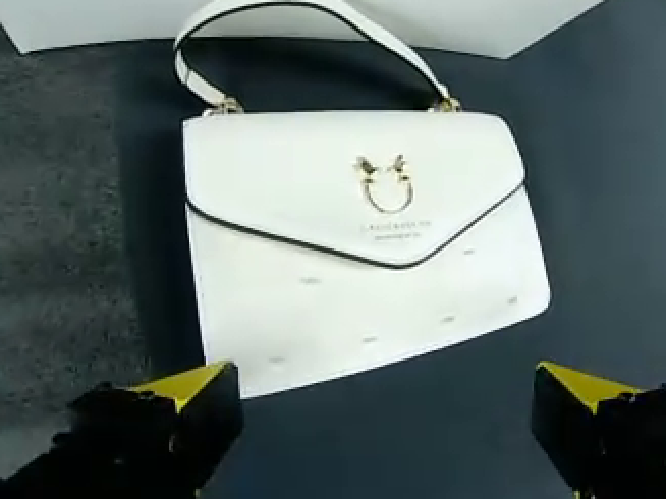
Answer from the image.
- In this picture, how far from the camera is the point at (416, 280) (inches)?
- 8 inches
- What distance separates the point at (510, 202) from the camera (inches)?
- 9 inches
- Not the pixel distance, the real one: how far is the point at (304, 76) from the point at (428, 200) (inches)?
- 5 inches
- What distance is there between the point at (416, 280) and the point at (510, 202) (inches)?
- 3 inches
- Can you tell how far the point at (396, 371) is from the camera (inches)?
- 11 inches
- Tell me how far into the scene the point at (304, 76) sits, measured from the camera. In inches, please.
- 11 inches
